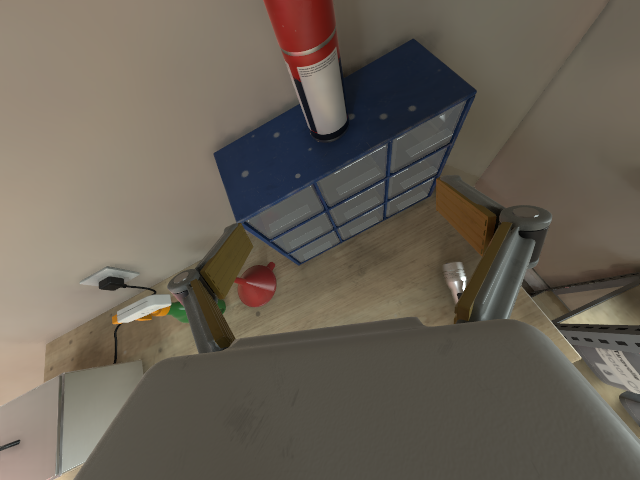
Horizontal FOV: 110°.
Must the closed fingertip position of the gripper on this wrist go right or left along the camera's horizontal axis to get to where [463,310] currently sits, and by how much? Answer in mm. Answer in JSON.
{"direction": "right", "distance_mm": 34}

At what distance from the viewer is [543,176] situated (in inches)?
33.57

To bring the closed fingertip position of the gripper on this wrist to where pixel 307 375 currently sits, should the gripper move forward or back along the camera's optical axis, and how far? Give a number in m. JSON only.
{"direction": "back", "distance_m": 0.124}

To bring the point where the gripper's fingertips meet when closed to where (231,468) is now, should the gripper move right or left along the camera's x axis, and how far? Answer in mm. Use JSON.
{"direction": "left", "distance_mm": 26}

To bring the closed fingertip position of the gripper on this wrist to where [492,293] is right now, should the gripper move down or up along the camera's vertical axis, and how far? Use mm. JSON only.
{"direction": "down", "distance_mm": 36}

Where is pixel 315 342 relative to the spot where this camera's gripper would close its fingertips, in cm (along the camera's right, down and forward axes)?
(-1.2, 4.3, -11.7)

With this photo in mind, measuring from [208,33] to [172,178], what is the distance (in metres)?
0.248

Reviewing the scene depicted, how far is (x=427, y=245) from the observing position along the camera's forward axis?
21.91 inches

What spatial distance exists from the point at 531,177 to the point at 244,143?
1.102m

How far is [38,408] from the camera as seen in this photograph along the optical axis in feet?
1.473

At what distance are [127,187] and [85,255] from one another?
23.2 centimetres

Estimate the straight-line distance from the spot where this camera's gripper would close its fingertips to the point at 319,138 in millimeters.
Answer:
225

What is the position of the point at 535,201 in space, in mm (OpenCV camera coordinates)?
(894, -160, 935)

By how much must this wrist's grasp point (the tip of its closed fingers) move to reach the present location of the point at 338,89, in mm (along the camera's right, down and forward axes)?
(12, -171, 112)

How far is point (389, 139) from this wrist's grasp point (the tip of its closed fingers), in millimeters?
222

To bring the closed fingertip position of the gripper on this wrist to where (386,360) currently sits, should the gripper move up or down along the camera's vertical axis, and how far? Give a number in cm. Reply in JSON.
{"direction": "down", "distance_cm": 4.3}

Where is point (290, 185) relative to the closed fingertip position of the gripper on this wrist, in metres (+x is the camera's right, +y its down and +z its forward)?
(-0.056, -0.064, 0.170)

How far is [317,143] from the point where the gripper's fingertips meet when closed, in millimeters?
228

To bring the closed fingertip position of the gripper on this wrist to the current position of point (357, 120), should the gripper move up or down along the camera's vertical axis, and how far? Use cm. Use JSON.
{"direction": "up", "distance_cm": 16.8}

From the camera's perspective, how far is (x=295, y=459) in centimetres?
3.6
